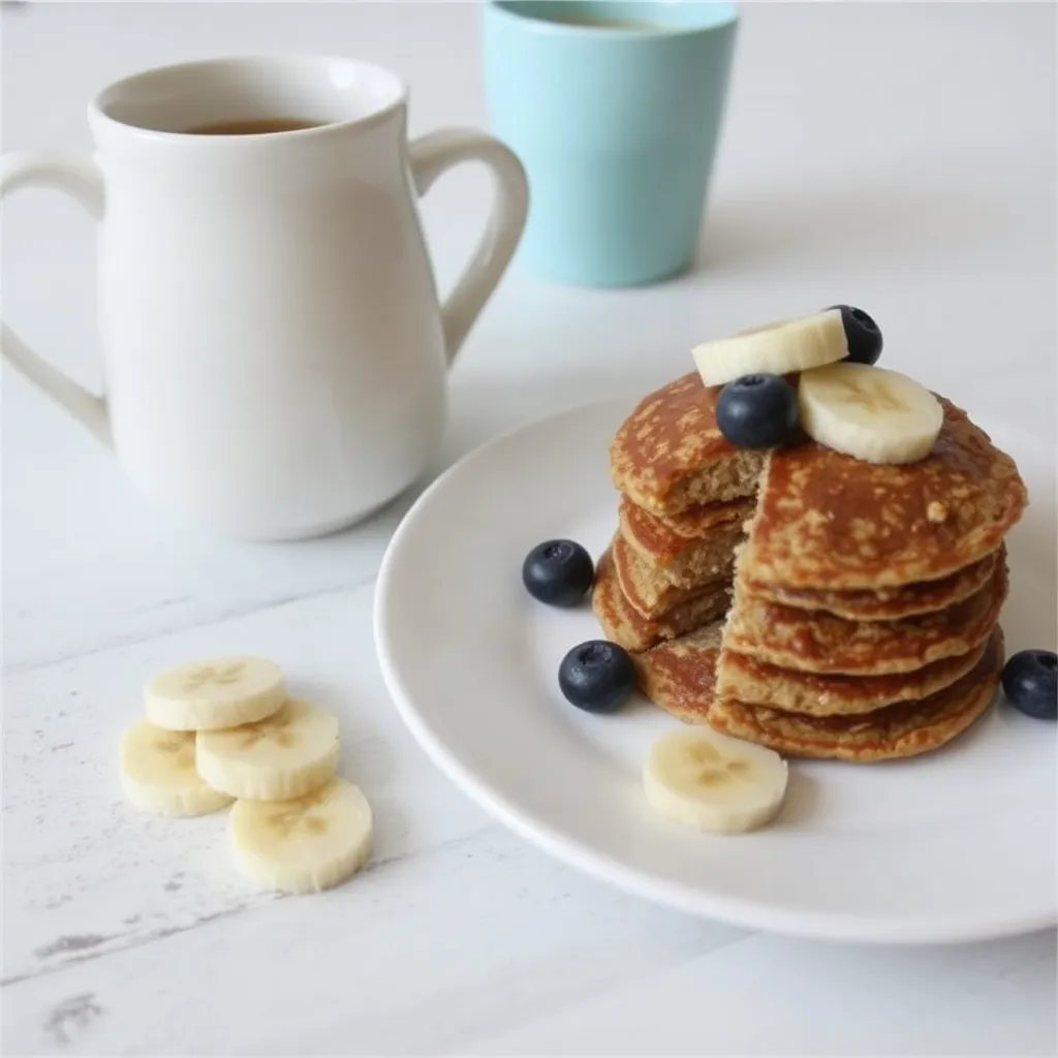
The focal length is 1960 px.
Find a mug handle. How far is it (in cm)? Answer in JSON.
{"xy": [497, 224], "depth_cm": 47.2}
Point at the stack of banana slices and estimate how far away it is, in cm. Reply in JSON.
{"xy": [250, 770], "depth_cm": 37.2}
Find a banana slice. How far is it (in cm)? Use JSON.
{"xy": [774, 348], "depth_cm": 39.1}
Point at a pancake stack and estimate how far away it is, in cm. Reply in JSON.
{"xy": [808, 580], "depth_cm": 37.3}
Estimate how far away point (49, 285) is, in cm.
58.6
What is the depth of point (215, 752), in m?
0.377
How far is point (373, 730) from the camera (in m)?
0.402
